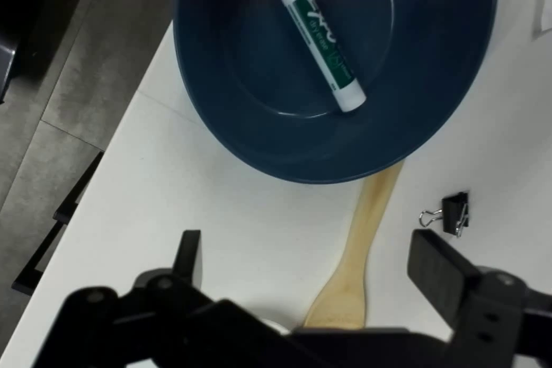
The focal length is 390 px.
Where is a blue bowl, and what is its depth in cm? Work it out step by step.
Pixel: (434, 101)
Edges: (187, 92), (466, 92)
Span in pixels = 466 - 187 = 279 px
Real span: about 15.8 cm
Depth = focal length * real span / span in pixels = 390 * 15.8 / 279 = 22.1 cm
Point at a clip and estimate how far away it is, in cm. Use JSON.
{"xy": [455, 211], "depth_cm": 33.3}
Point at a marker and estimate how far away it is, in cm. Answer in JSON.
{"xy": [325, 53], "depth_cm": 25.5}
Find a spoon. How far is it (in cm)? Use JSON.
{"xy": [363, 239], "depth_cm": 34.4}
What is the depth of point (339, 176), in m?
0.23
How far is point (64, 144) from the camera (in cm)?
110.8
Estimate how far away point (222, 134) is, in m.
0.23
